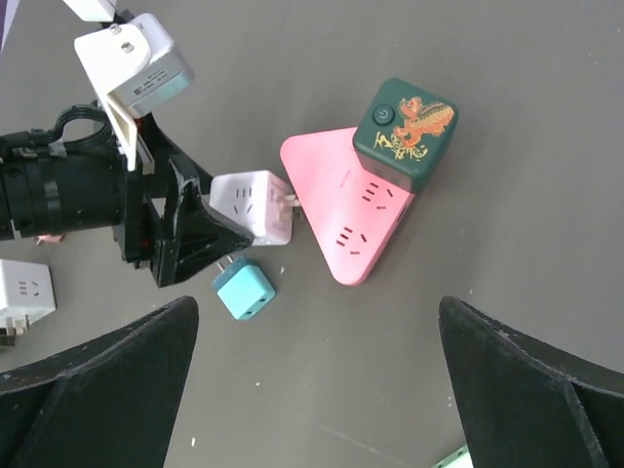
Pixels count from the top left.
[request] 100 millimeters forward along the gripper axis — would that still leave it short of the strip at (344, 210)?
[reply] Yep
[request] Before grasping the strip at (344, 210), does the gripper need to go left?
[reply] Nope
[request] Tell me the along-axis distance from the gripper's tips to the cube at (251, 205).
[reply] 167 millimeters
